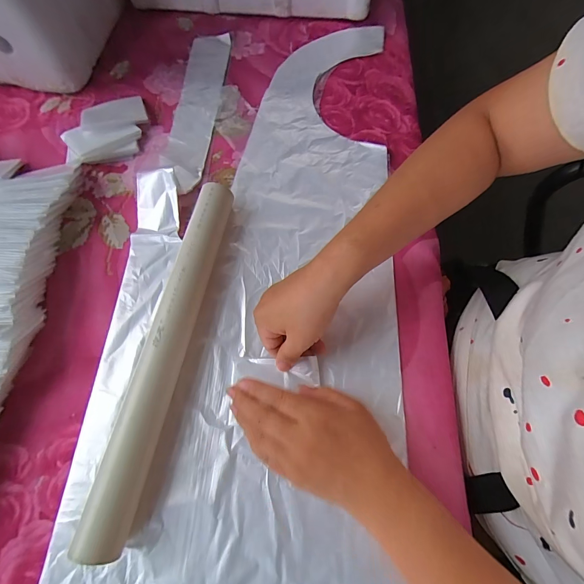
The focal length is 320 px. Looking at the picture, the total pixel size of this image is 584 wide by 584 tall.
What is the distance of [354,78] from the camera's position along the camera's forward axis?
0.477 metres

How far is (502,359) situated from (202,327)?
0.288 m

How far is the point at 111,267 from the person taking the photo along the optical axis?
36.8cm

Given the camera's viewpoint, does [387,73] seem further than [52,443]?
Yes

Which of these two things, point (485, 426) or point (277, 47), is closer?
point (485, 426)

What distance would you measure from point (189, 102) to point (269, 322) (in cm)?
36.3

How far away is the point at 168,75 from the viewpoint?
18.86 inches

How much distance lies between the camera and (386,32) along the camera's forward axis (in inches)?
20.32

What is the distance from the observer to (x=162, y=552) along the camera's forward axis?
270 mm

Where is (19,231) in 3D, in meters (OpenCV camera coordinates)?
(-0.290, -0.064, 0.340)

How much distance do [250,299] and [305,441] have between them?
6.41 inches

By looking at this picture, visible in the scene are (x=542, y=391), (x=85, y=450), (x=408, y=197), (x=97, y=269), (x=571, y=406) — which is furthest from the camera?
(x=97, y=269)

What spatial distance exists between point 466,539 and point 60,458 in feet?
1.136

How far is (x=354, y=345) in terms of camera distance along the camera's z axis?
1.098 ft

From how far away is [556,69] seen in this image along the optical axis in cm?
22.1

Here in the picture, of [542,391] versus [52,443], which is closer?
[542,391]

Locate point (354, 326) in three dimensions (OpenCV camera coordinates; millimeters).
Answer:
(67, 37, 342)

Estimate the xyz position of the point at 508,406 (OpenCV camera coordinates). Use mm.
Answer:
(185, 97, 273)

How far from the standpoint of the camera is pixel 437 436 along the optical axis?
30.3 centimetres

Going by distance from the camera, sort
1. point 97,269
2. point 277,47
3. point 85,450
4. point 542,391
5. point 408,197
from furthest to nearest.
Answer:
point 277,47 → point 97,269 → point 85,450 → point 408,197 → point 542,391

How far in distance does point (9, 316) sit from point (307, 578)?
35.9cm

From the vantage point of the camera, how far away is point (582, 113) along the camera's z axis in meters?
0.212

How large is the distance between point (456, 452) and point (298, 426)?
0.532 ft
